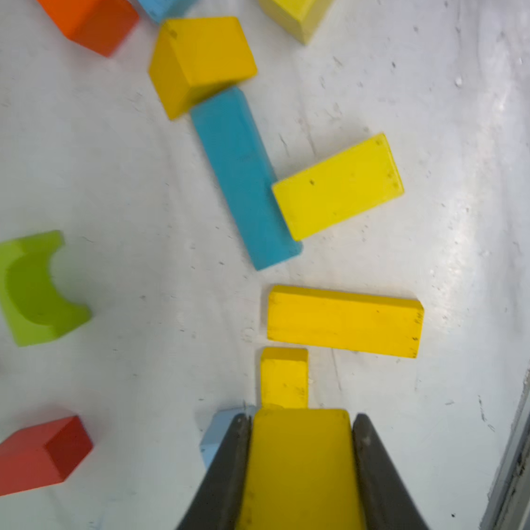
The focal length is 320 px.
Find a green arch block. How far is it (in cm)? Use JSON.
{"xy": [33, 289], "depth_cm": 19.5}
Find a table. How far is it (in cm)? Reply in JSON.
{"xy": [480, 128], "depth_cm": 16.7}
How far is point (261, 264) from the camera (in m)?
0.180
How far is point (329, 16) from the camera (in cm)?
16.1
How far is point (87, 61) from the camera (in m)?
0.177
